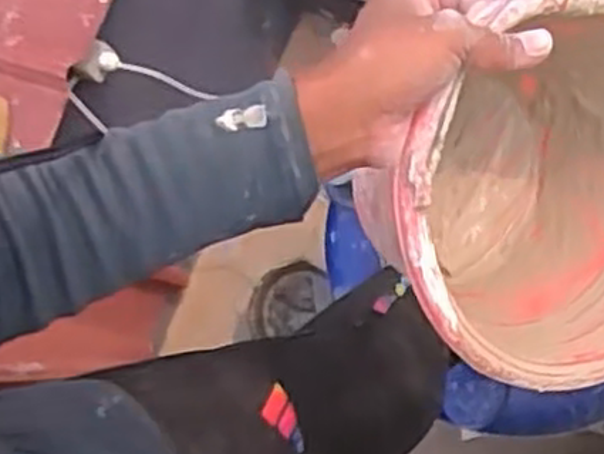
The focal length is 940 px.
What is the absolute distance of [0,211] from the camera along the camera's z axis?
47.0cm

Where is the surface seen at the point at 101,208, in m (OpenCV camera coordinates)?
(-0.089, -0.010, 0.485)

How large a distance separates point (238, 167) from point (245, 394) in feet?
0.89

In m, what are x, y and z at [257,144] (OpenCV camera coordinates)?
(-0.018, -0.041, 0.477)

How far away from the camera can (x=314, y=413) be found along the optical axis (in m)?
0.72

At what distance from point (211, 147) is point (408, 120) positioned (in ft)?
0.32

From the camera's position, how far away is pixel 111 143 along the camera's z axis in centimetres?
48.7

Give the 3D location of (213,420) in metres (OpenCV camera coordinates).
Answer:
(-0.053, 0.131, 0.683)

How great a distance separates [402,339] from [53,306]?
50.2 centimetres

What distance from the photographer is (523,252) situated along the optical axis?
2.323 feet

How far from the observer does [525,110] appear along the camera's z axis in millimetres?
685

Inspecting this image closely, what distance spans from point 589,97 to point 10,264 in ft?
1.23

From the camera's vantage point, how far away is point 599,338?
1.922 feet

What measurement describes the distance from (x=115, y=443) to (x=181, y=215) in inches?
6.72

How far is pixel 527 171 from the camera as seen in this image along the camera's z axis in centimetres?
70.4

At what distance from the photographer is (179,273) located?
2323mm

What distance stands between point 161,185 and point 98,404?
0.19 m

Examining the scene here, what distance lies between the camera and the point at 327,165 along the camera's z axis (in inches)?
19.24
